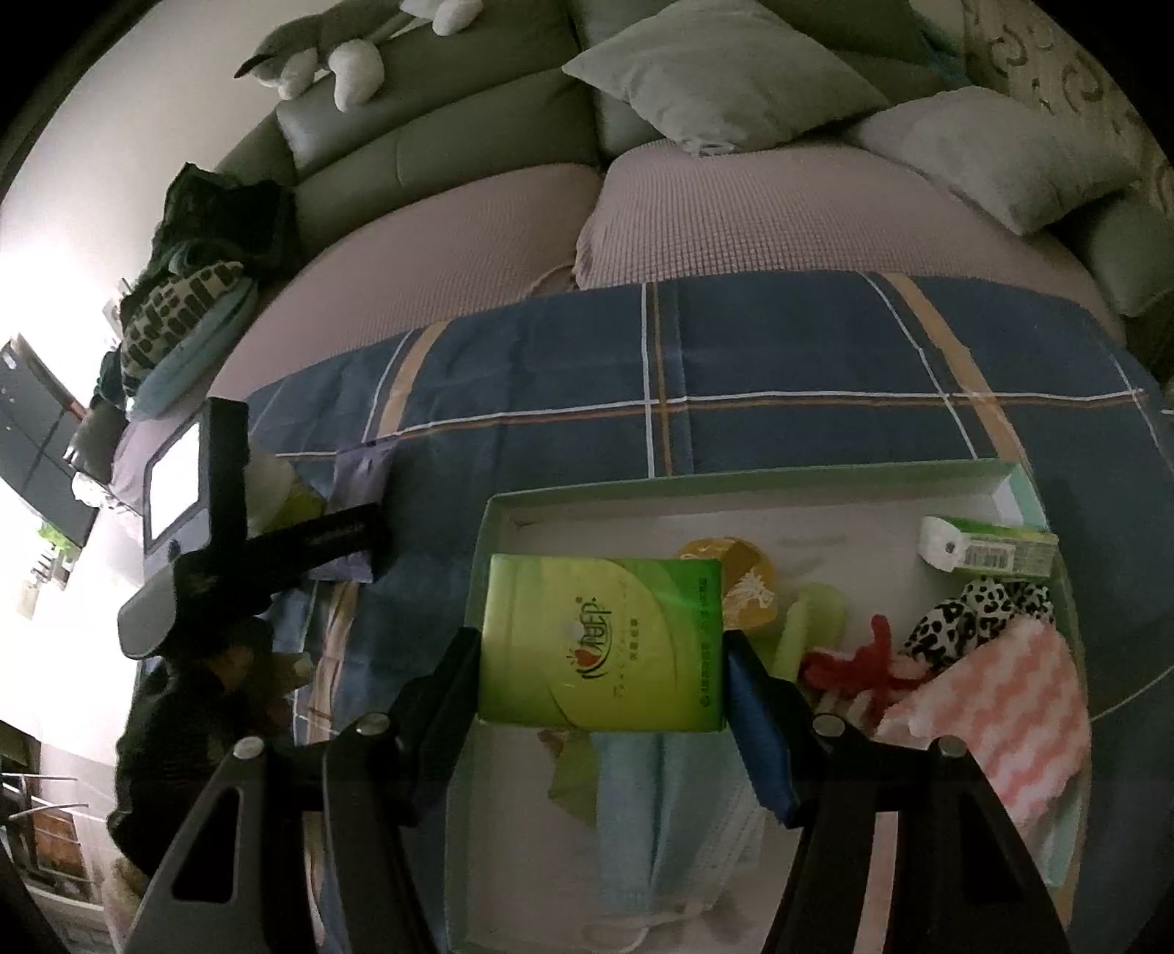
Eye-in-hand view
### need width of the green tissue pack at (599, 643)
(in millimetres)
59 mm

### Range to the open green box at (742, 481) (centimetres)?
20.4 cm

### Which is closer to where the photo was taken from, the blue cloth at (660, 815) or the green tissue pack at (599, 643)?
the green tissue pack

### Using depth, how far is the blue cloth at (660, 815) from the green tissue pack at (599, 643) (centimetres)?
8.0 cm

